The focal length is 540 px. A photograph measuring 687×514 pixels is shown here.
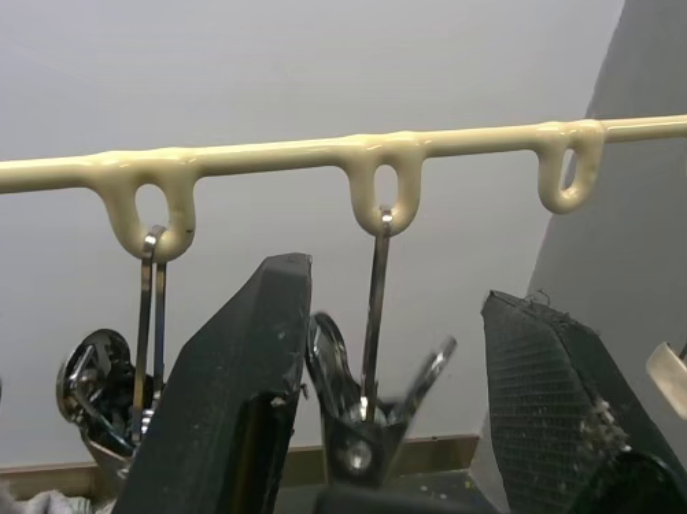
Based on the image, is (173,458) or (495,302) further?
(495,302)

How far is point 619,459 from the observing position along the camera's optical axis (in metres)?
0.063

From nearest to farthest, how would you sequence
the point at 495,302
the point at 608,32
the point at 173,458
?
the point at 173,458 < the point at 495,302 < the point at 608,32

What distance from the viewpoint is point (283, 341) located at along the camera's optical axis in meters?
0.073

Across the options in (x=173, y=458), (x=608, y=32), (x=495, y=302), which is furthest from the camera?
(x=608, y=32)

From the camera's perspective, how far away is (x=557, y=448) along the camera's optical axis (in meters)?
0.072

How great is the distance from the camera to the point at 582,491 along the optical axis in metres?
0.066

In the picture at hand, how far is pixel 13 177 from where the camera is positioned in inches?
4.14

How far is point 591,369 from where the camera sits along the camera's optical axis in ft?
0.245

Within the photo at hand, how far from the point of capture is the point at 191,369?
69mm

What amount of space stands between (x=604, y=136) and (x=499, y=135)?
3.0cm

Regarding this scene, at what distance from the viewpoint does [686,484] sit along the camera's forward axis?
2.41 inches

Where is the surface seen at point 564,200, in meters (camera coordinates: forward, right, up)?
(0.144, 0.060, 0.015)

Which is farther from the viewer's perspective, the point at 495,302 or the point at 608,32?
the point at 608,32

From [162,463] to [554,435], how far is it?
5.1 cm

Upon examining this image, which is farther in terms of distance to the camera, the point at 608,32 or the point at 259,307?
the point at 608,32

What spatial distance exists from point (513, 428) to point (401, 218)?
0.066 m

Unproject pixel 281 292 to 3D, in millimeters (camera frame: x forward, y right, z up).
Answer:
(86, -10, -6)

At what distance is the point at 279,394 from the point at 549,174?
10.4 cm

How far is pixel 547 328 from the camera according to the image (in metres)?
0.084

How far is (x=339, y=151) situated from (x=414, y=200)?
24 mm

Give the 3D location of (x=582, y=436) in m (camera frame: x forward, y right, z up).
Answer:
(0.068, 0.031, -0.023)

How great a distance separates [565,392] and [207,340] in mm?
50
